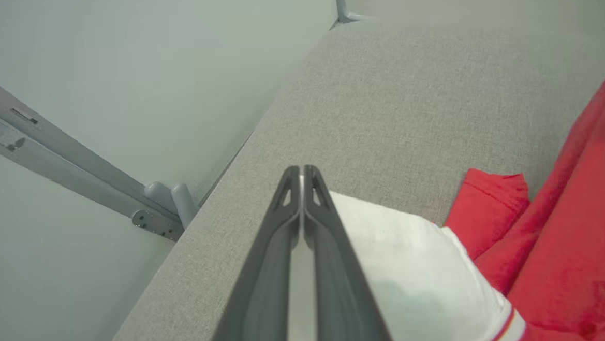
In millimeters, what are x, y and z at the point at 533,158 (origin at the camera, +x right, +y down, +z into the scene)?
(237, -12, 258)

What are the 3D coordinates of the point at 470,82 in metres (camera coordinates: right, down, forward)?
(0.220, -0.115, 0.328)

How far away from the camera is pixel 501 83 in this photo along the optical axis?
1.040 feet

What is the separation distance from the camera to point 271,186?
12.28 inches

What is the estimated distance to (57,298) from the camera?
422 millimetres

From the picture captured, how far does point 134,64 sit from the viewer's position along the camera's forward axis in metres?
0.434

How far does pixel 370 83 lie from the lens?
0.366 metres

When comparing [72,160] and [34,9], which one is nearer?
[34,9]

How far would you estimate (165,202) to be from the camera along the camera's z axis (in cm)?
56.5

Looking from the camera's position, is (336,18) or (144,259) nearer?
(144,259)

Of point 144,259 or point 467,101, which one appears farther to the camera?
point 144,259

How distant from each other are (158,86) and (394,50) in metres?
0.442

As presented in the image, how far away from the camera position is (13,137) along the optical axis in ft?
1.053

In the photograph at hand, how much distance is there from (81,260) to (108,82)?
0.328 metres

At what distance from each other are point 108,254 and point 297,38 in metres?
0.789

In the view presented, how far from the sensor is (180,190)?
1.901 feet

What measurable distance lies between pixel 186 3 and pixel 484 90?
21.28 inches

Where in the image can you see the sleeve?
(407, 255)
